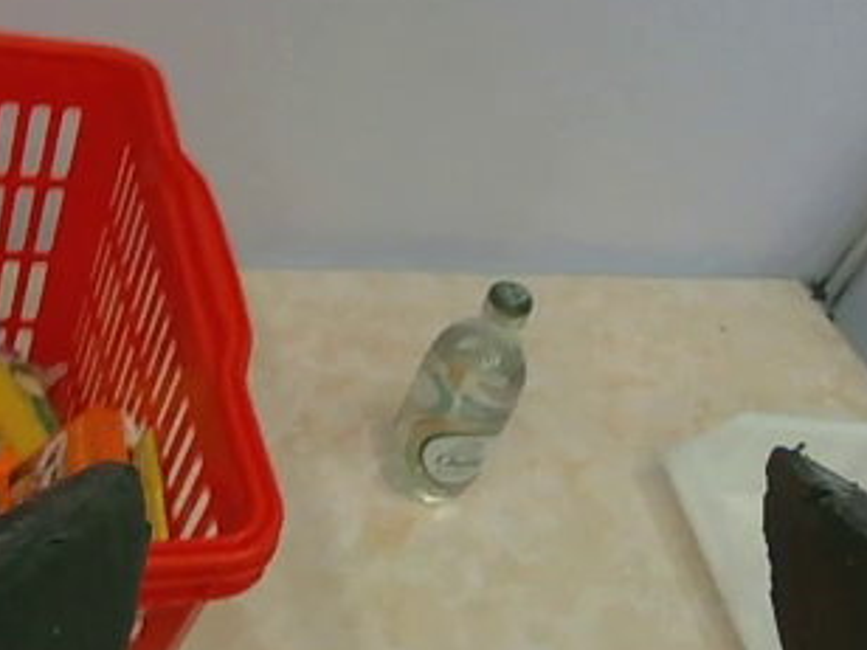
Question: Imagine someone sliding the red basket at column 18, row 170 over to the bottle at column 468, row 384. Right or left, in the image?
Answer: right

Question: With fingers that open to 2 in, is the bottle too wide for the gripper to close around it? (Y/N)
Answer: Y

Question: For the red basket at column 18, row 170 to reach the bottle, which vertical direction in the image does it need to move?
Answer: down

